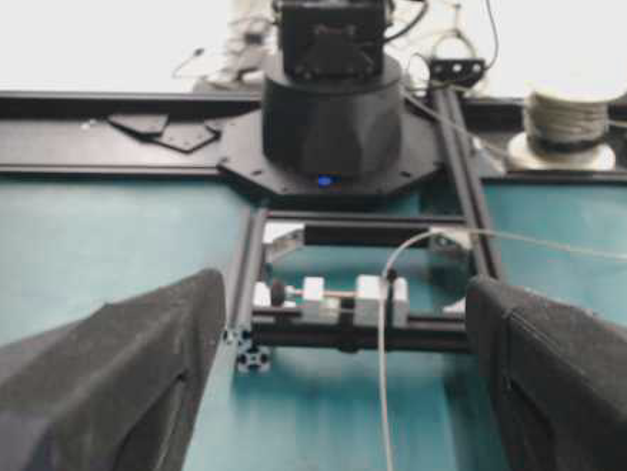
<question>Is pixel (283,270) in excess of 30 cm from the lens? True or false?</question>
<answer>True</answer>
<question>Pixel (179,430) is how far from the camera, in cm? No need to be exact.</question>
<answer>15</answer>
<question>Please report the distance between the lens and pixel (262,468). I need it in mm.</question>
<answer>516</answer>
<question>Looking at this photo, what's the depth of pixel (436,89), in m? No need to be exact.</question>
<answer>0.97</answer>
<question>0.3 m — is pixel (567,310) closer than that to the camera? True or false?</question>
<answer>True</answer>
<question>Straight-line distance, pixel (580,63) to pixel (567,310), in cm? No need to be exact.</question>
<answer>84</answer>
